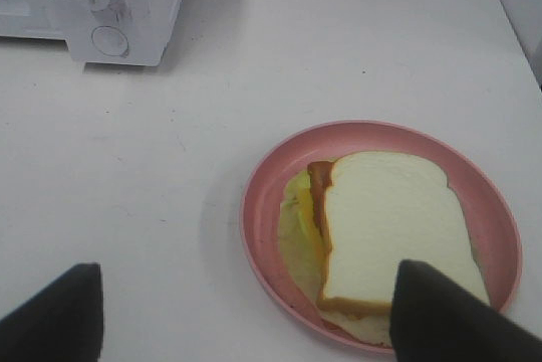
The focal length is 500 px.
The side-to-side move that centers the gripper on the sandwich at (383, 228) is 0.101 metres right.
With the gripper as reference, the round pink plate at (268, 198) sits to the right.
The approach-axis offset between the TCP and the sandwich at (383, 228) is 0.217 metres.
